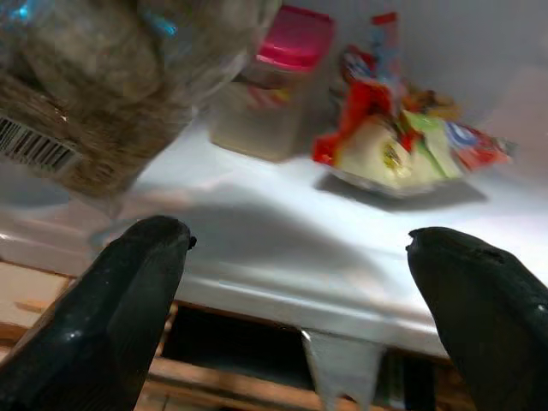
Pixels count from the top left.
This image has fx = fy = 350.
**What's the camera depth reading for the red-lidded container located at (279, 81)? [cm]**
17.7 cm, roughly.

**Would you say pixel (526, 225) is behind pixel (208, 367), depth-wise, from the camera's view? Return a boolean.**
True

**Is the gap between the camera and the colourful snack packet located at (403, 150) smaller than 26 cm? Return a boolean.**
True

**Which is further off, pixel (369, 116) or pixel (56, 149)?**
Pixel (369, 116), it's more distant.

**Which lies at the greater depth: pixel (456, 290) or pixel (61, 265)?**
That would be pixel (61, 265).

